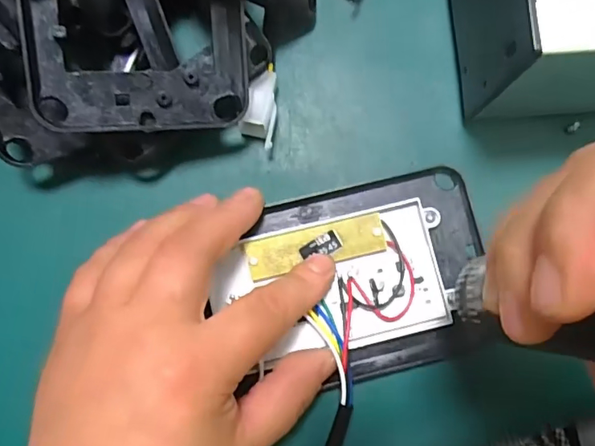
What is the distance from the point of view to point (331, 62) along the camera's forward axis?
0.259m

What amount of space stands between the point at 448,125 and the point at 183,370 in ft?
0.556

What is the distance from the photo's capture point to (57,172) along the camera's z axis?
0.824ft

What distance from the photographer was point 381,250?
0.243m

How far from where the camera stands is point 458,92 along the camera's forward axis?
0.253 metres

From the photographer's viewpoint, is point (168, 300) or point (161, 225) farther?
point (161, 225)

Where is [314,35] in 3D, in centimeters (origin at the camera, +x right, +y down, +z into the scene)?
(0.9, -9.6, 26.2)

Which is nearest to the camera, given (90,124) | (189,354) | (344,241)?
(189,354)

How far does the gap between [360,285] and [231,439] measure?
0.088 m

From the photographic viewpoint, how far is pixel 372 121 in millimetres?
256

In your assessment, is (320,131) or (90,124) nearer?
(90,124)

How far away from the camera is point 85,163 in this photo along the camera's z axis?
0.816 ft

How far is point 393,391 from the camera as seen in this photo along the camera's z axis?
0.242 m

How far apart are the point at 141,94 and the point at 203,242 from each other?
7.2cm

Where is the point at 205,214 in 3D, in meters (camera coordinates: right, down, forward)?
(-0.040, -0.004, 0.224)

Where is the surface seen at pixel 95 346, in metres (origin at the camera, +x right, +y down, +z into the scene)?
(-0.074, 0.045, 0.191)

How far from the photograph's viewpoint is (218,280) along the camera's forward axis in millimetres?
241

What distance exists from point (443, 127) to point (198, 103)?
12.0 cm

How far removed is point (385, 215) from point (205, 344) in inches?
4.15

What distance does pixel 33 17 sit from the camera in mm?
206

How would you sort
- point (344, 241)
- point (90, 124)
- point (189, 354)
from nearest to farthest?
point (189, 354) < point (90, 124) < point (344, 241)

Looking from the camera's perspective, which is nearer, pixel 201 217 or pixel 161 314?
pixel 161 314

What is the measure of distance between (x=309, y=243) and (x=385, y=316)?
49 millimetres
